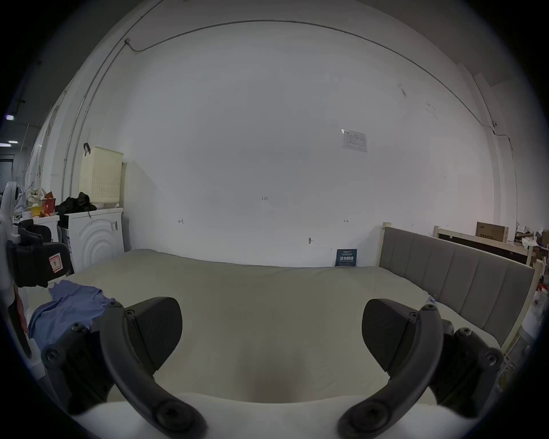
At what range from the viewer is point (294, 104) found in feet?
3.39

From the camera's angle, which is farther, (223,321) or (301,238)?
(301,238)

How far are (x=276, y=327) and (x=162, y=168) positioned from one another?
1.33 metres

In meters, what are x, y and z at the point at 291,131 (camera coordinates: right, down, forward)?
(0.119, -0.641, 1.056)

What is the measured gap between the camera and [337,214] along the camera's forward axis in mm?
1122

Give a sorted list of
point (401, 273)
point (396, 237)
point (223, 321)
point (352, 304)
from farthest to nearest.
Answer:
point (396, 237), point (401, 273), point (352, 304), point (223, 321)

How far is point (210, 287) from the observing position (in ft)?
2.36

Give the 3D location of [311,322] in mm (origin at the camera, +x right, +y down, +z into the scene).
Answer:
(136, 376, 510)

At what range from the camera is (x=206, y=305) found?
1.864 feet

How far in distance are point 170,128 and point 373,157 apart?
1675mm

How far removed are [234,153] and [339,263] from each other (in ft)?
3.68

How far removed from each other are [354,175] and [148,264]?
1571mm

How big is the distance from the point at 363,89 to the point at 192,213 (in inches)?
71.78

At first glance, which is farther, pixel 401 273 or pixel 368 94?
pixel 368 94

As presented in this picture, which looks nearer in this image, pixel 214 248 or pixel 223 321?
pixel 223 321

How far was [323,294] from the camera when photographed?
71.2 centimetres

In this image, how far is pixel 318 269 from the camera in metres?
1.06

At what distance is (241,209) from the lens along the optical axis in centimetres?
110.4

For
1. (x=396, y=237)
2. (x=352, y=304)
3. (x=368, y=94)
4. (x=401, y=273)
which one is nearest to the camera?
(x=352, y=304)

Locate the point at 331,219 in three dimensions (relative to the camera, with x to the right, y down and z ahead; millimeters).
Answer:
(407, -2, 1124)

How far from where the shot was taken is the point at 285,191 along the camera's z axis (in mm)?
1099

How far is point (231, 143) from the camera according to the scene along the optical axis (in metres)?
1.06

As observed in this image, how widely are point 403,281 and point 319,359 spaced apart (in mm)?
712
